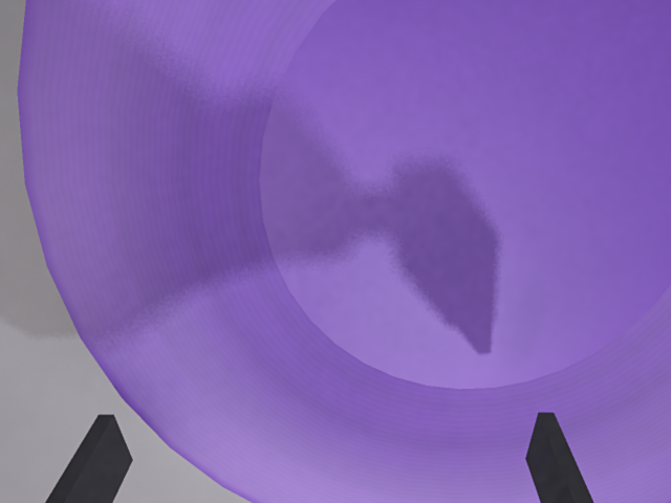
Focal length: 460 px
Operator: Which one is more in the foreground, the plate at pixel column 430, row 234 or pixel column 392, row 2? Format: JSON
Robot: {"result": "pixel column 392, row 2"}
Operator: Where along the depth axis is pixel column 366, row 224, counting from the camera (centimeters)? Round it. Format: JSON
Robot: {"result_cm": 13}
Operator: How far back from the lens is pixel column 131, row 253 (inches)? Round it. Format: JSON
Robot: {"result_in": 5}
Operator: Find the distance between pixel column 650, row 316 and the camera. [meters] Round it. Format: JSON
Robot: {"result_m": 0.14}
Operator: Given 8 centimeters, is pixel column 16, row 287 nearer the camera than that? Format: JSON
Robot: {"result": false}
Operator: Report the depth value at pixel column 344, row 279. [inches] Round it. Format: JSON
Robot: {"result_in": 5}
